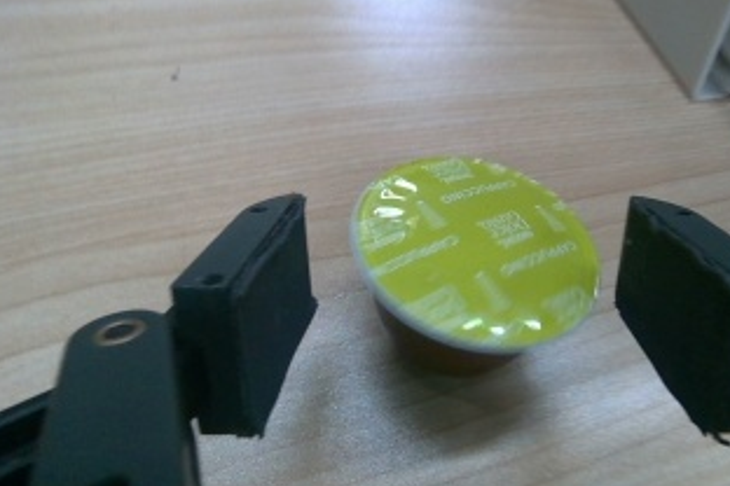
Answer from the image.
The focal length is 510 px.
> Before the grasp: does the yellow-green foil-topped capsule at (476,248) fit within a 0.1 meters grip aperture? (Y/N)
Y.
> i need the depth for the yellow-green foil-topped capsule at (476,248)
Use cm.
Around 10.3 centimeters.
